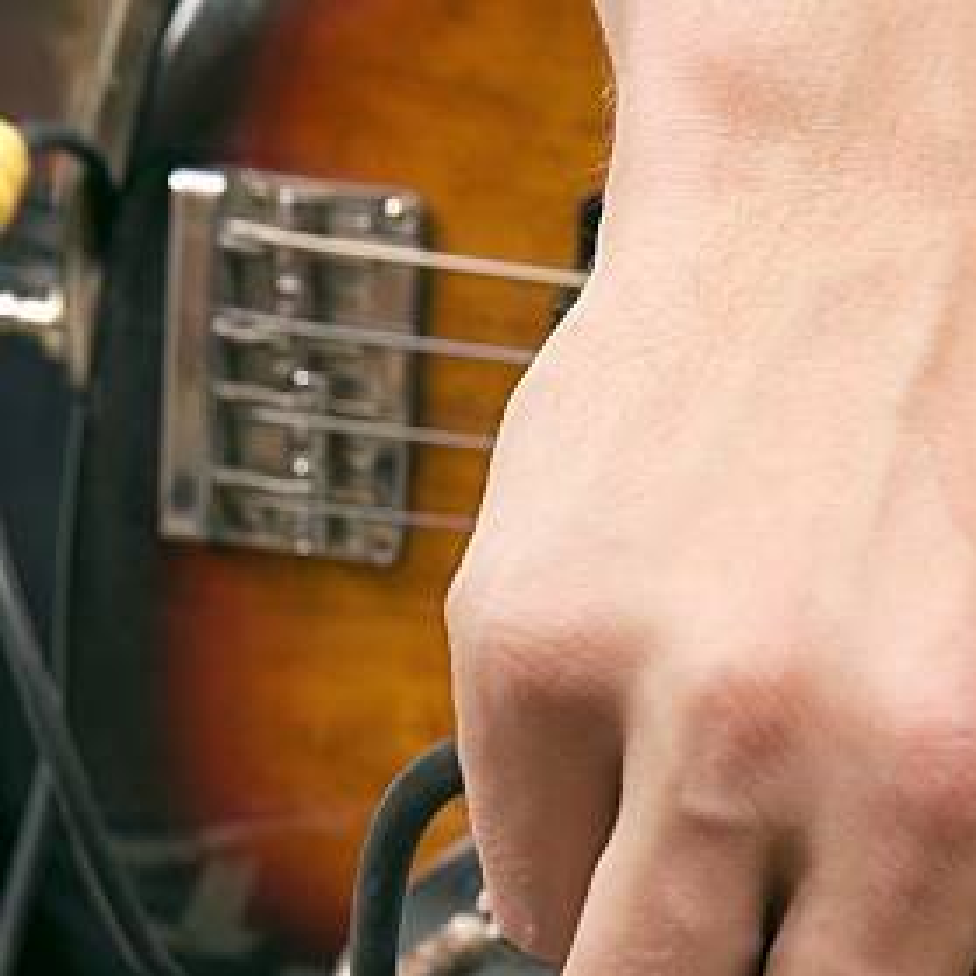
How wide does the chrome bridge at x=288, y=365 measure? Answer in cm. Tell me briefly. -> Around 5 cm across.
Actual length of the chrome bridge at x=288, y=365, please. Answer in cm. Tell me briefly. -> Somewhere around 8 cm.
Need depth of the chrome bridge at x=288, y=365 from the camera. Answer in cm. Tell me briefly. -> Around 115 cm.
